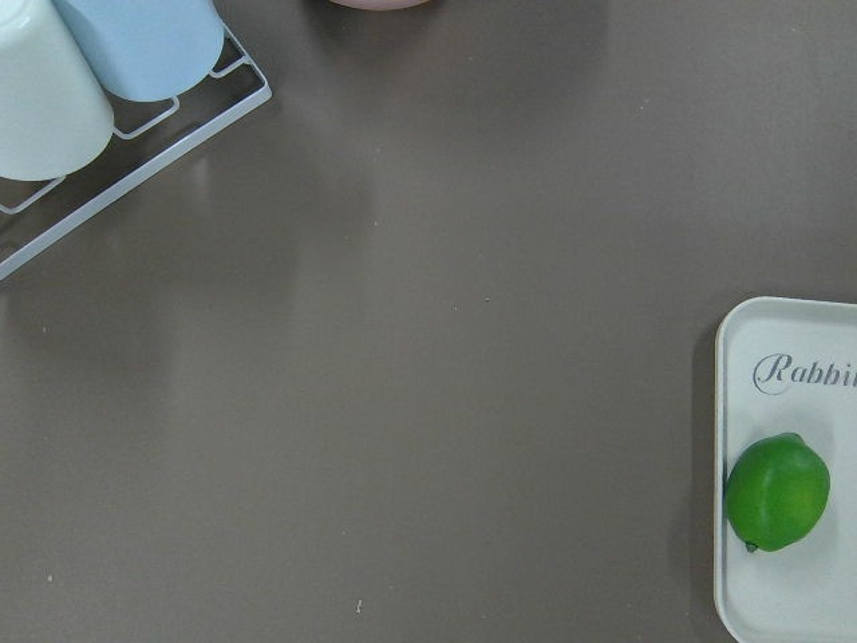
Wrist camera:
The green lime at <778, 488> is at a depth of 0.353 m.
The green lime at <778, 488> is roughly 0.065 m across.
